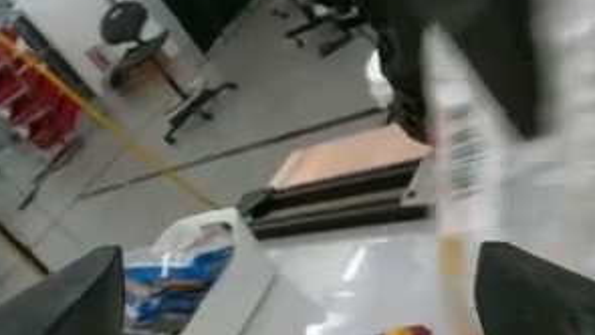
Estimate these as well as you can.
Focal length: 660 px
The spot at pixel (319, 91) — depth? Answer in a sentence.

Relative to the camera, the spot at pixel (319, 91) sits at a depth of 3707 millimetres.

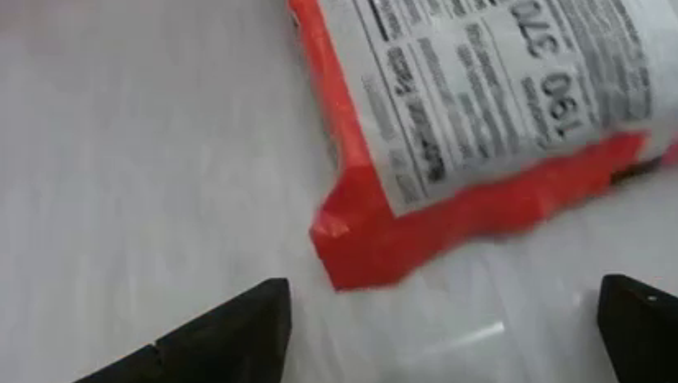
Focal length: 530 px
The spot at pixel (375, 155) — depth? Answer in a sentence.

Relative to the camera, the spot at pixel (375, 155) sits at a depth of 90 millimetres.

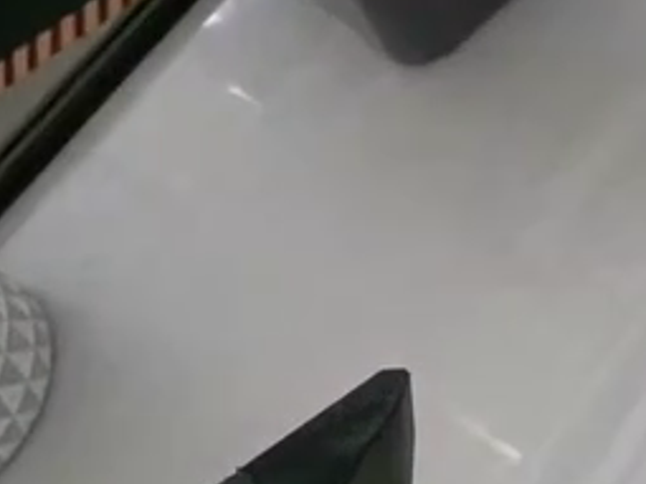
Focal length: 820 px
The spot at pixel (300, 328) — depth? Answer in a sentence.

Relative to the camera, the spot at pixel (300, 328) sits at a depth of 399 millimetres.

